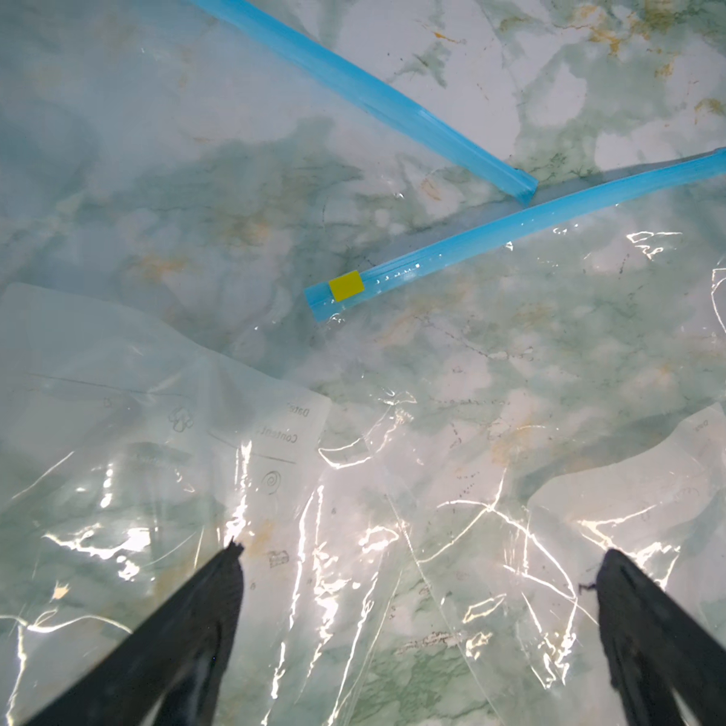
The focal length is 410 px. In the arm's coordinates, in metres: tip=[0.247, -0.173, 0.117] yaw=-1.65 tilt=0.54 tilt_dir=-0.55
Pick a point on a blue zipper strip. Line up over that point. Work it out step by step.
Blue zipper strip: at (516, 225)
Spot straight below the gripper: (356, 453)
Gap right in the image ≈ 0.085 m
Gap up in the image ≈ 0.108 m
Image right, in the arm's axes = (cos(yaw), sin(yaw)) = (cos(-1.65), sin(-1.65)) = (-0.079, -0.997)
Image up, in the arm's axes = (-sin(yaw), cos(yaw)) = (0.997, -0.079)
Move = gap right · image right + gap up · image up = 0.085 · (-0.079, -0.997) + 0.108 · (0.997, -0.079) = (0.101, -0.093) m
Goal = tip + move = (0.247, -0.173) + (0.101, -0.093) = (0.348, -0.266) m
Length of the move = √(0.101² + (-0.093)²) = 0.137 m
Lined up before the move (within 0.02 m)? 0.137 ≥ 0.02, so no
